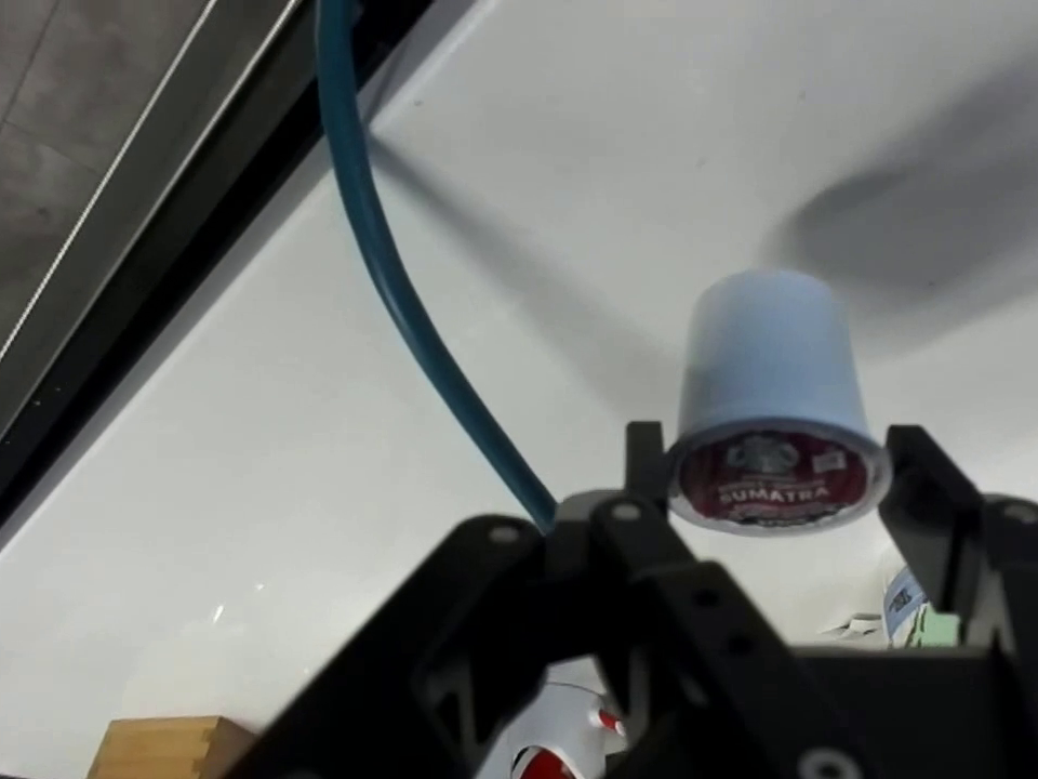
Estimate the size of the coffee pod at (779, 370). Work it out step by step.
Actual size ≈ 6.1 cm
Endpoints: (779, 269), (779, 533)
Apparent size = 533 − 269 = 264 px
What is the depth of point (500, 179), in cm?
21.1
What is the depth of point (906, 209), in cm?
21.6
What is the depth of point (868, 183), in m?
0.209
